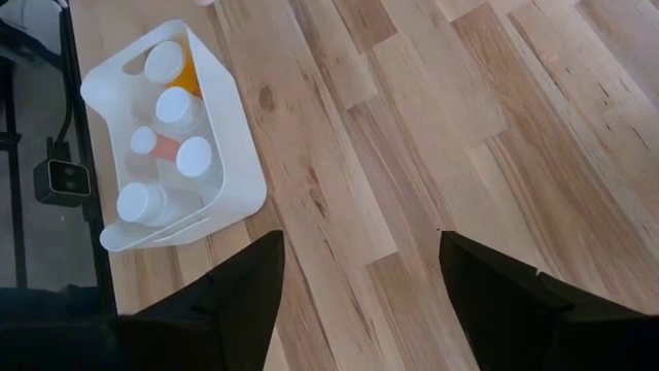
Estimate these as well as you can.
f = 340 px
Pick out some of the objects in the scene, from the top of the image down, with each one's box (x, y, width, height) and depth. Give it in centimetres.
- white plastic basket: [81, 20, 186, 231]; 36.4 cm
- white bottle: [155, 87, 52, 48]; 29.7 cm
- pink bottle: [131, 127, 50, 35]; 31.5 cm
- white bottle: [176, 136, 45, 51]; 28.3 cm
- black square device: [33, 160, 58, 47]; 37.4 cm
- white bottle: [116, 182, 86, 46]; 29.6 cm

